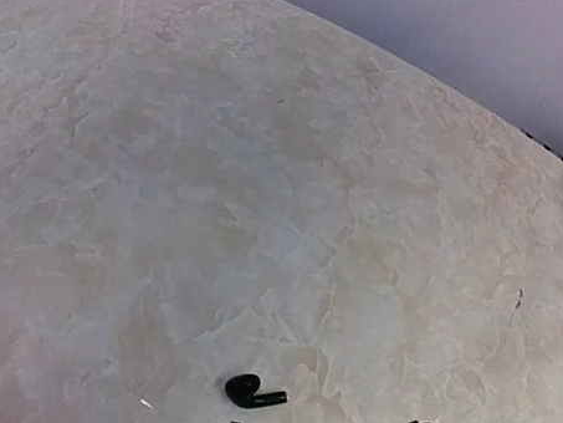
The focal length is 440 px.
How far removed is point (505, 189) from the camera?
14.60 inches

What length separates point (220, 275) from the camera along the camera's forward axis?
0.800 ft

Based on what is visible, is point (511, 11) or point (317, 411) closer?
point (317, 411)

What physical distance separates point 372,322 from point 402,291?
34mm

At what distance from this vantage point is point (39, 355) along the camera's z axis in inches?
7.38

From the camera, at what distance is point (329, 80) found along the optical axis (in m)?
0.40

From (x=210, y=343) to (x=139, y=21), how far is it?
32.0 cm

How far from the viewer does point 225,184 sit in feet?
0.94

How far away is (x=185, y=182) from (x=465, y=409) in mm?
223

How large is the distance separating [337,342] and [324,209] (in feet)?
0.31

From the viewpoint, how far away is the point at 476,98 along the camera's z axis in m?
0.53

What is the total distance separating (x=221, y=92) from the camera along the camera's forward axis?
13.61 inches

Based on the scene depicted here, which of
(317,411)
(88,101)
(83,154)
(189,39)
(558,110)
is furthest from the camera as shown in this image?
(558,110)

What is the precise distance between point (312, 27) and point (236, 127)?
209 millimetres

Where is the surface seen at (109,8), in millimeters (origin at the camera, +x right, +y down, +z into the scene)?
(-176, -205, 391)

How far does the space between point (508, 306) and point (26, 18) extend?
0.49 m

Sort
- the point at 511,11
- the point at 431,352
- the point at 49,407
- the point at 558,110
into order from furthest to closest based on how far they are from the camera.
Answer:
the point at 558,110 > the point at 511,11 > the point at 431,352 > the point at 49,407

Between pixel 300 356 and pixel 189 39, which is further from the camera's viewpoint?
pixel 189 39

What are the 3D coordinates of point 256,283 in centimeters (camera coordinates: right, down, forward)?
(-1.4, 4.0, 24.7)

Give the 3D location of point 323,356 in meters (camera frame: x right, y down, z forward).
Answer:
(0.022, 0.078, 0.229)

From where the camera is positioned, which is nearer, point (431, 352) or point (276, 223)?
point (431, 352)

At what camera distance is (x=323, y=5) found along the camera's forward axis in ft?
1.77

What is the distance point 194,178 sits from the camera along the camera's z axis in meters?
0.28
